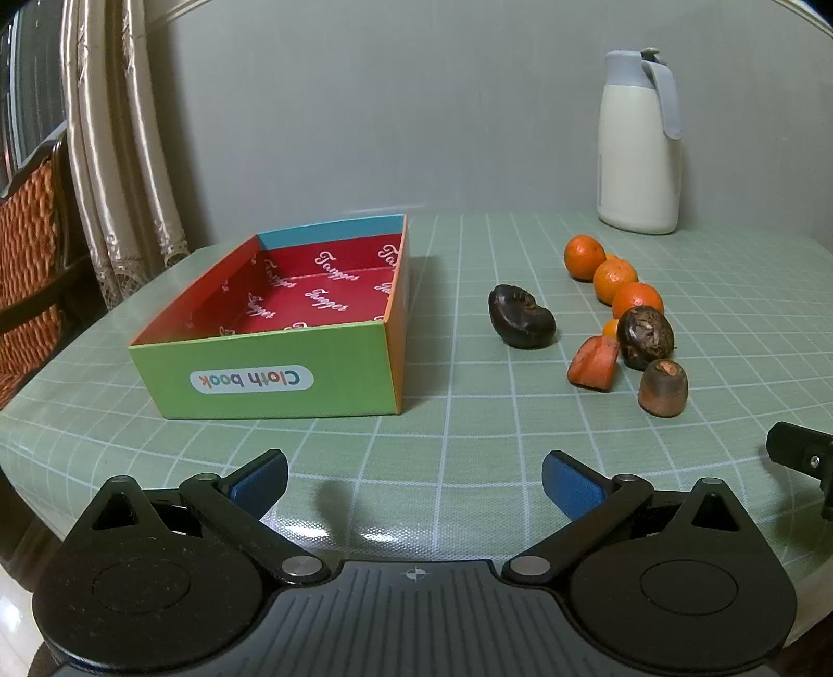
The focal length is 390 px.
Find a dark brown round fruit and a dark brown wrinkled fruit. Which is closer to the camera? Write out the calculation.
Dark brown round fruit: pixel (664, 386), depth ≈ 18.3 cm
Dark brown wrinkled fruit: pixel (521, 323), depth ≈ 25.5 cm
Comparison: 18.3 < 25.5
Answer: dark brown round fruit
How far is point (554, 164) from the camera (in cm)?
56.2
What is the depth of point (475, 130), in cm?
55.6
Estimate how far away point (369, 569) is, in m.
0.061
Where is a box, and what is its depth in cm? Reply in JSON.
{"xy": [241, 349], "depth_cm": 19.3}
